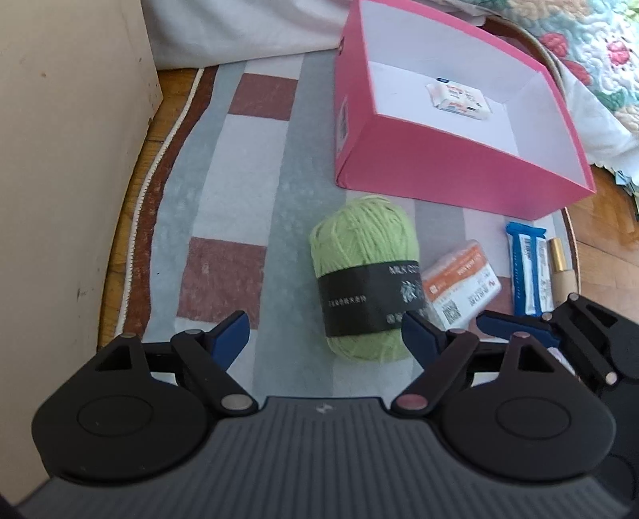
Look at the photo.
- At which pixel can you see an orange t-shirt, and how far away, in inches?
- orange t-shirt not found
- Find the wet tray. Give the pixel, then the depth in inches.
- not found
